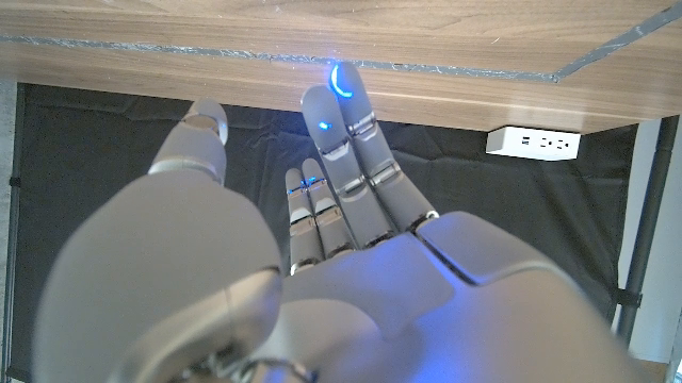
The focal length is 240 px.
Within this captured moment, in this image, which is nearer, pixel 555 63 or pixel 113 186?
pixel 555 63

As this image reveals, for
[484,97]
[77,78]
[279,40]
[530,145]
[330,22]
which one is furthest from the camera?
[77,78]

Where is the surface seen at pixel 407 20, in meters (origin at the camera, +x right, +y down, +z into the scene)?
(0.065, -0.148, 0.217)

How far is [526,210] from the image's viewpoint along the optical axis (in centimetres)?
52.2

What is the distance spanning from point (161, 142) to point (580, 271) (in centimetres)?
100.4

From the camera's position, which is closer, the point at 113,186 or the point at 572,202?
the point at 572,202

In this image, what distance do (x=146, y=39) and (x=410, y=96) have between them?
38.8 cm

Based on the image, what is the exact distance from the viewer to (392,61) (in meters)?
0.290

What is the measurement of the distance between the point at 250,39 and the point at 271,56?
0.038m

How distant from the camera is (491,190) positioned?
53.7 cm

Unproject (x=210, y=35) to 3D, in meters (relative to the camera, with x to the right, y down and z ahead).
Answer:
(-0.152, -0.180, 0.289)

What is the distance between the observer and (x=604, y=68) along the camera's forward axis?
0.820 feet

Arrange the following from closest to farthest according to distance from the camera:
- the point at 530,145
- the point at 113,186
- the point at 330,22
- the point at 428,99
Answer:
the point at 330,22, the point at 428,99, the point at 530,145, the point at 113,186

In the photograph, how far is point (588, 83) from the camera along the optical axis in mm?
281

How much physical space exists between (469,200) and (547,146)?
0.545ft

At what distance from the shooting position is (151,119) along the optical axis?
630mm

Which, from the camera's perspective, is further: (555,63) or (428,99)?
(428,99)

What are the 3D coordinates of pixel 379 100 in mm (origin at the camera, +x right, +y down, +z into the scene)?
(79, -161, 431)

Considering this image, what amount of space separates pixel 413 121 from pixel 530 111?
8.05 inches

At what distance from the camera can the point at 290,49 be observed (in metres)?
0.294

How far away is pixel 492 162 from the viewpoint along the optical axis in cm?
54.0

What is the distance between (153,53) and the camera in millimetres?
359
